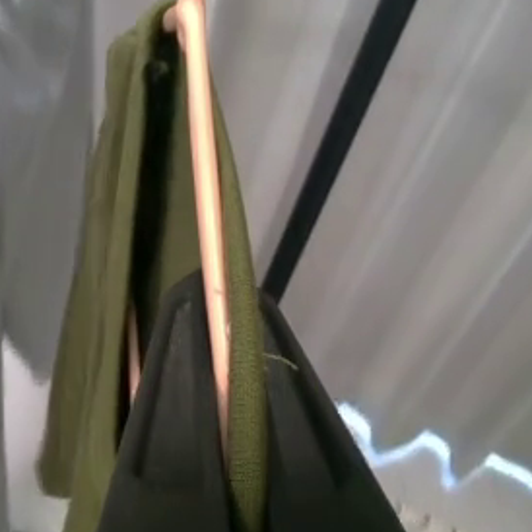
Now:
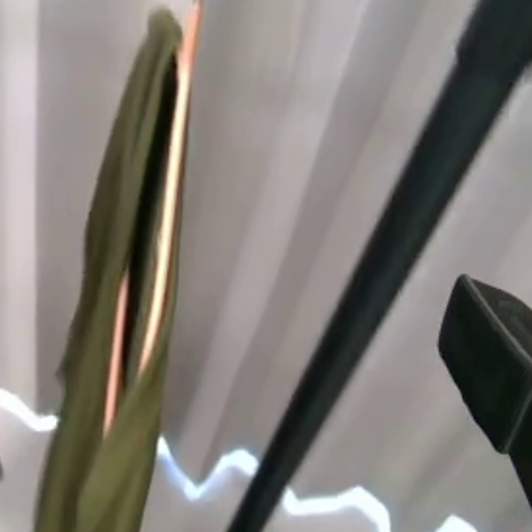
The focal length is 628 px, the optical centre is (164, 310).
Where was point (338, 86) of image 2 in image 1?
[340, 31]
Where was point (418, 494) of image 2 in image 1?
[394, 408]
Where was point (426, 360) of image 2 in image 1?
[405, 279]
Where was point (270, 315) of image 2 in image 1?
[274, 237]
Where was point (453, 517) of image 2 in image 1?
[425, 430]
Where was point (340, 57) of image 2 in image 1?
[342, 6]
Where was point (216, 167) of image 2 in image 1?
[235, 100]
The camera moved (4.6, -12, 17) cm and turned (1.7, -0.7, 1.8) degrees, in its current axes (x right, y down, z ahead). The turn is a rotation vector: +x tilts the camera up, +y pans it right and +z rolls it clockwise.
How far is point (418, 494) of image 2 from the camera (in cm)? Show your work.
Same point in image 1: (394, 408)
Lens distortion: small
With the camera's turn undone = (394, 408) rotated by (-1.7, 0.7, -1.8) degrees = (407, 420)
Shift in y = 420 - 494 = -74 px
Pixels from centre = 420 - 310 = 110 px
Depth = (focal length * move down - pixels from centre * move ahead) / shift = (628 * (-12) - 110 * 17) / (-74) = (-7536 - 1870) / (-74) = -9406 / (-74) = 127.1 cm
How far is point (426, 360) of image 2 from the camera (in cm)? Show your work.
Same point in image 1: (405, 279)
Lens distortion: small
With the camera's turn undone = (405, 279) rotated by (-1.7, 0.7, -1.8) degrees = (413, 290)
Shift in y = 290 - 360 = -70 px
Pixels from centre = 290 - 310 = -20 px
Depth = (focal length * move down - pixels from centre * move ahead) / shift = (628 * (-12) - (-20) * 17) / (-70) = (-7536 - (-340)) / (-70) = -7196 / (-70) = 102.8 cm
